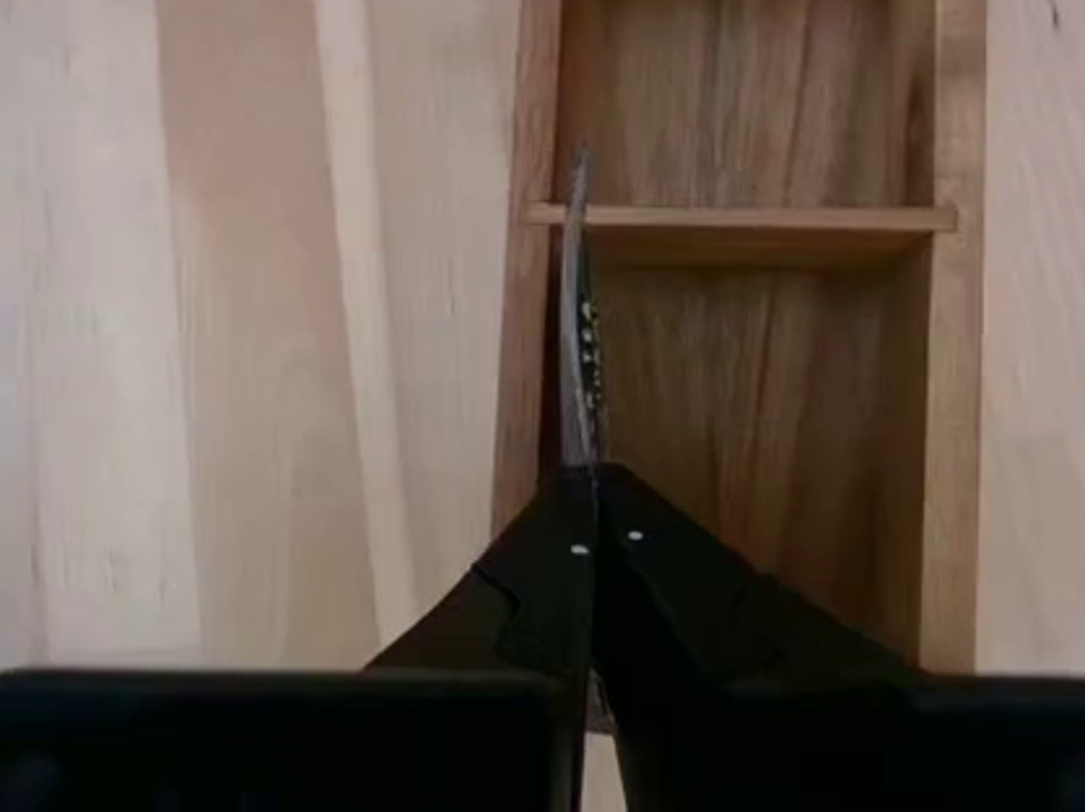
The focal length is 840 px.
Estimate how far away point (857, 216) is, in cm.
13.5
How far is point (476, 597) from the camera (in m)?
0.068
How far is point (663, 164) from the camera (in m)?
0.187
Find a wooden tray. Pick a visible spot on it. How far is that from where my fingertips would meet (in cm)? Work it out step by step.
Where the fingertips would meet: pixel (594, 501), depth: about 11.0 cm
Wooden tray: pixel (754, 9), depth: about 18.6 cm
Ahead = object depth - fingertip depth = 18.6 - 11.0 = 7.6 cm
Right of the fingertips: about 4.3 cm
Down from the fingertips: about -9.6 cm
Total distance = sqrt(ahead^2 + right^2 + down^2) = sqrt(7.6^2 + 4.3^2 + (-9.6)^2) = 13.0 cm
